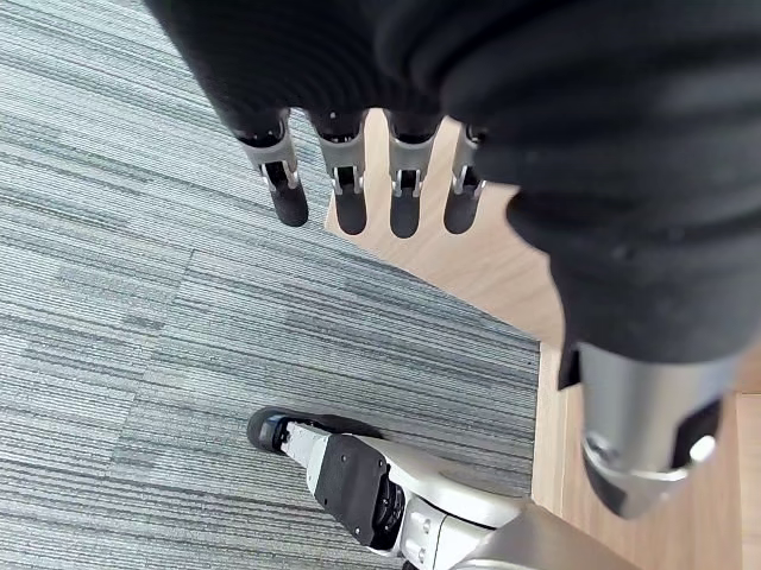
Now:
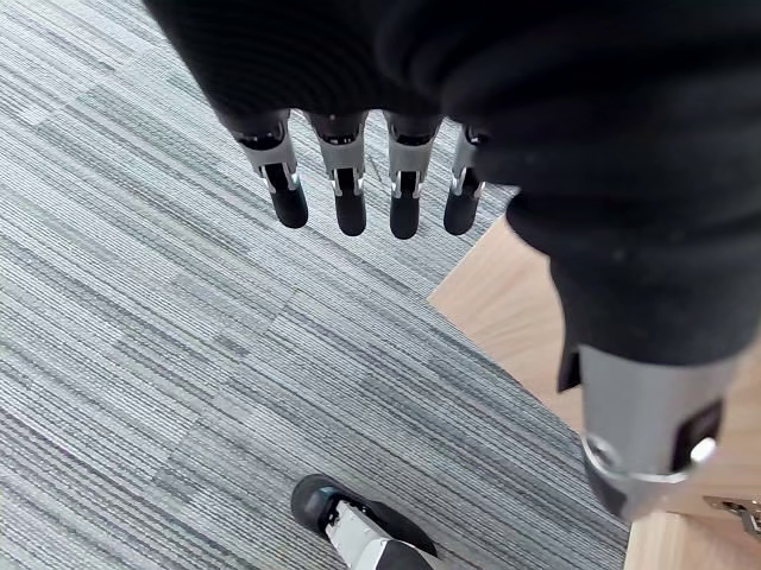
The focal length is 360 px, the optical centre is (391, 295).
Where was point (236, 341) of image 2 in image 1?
[147, 317]
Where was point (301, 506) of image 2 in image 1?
[256, 437]
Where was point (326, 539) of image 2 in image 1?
[285, 455]
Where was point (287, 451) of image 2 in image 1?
[231, 399]
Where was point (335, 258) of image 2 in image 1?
[224, 208]
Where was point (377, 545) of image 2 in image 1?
[321, 442]
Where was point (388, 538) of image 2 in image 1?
[329, 434]
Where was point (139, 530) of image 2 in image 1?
[115, 502]
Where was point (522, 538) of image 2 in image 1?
[452, 403]
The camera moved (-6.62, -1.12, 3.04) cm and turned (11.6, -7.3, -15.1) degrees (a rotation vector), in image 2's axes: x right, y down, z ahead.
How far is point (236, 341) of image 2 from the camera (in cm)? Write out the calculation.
Same point in image 1: (147, 317)
Lens distortion: small
Without the rotation = (147, 317) rotated by (-11.6, 7.3, 15.1) degrees = (199, 331)
Shift in x = 199 - 236 = -37 px
Pixels from centre = 199 - 391 = -192 px
Depth = (focal length × move right - pixels from centre × move ahead) / shift = (360 × (-6.62) - (-192) × 3.04) / (-37) = (-2383.2 - (-583.68)) / (-37) = -1799.52 / (-37) = 48.6 cm
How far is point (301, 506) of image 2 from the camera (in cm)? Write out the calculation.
Same point in image 1: (256, 437)
Lens distortion: small
Without the rotation = (256, 437) rotated by (-11.6, 7.3, 15.1) degrees = (253, 482)
Shift in x = 253 - 301 = -48 px
Pixels from centre = 253 - 391 = -138 px
Depth = (focal length × move right - pixels from centre × move ahead) / shift = (360 × (-6.62) - (-138) × 3.04) / (-48) = (-2383.2 - (-419.52)) / (-48) = -1963.68 / (-48) = 40.9 cm
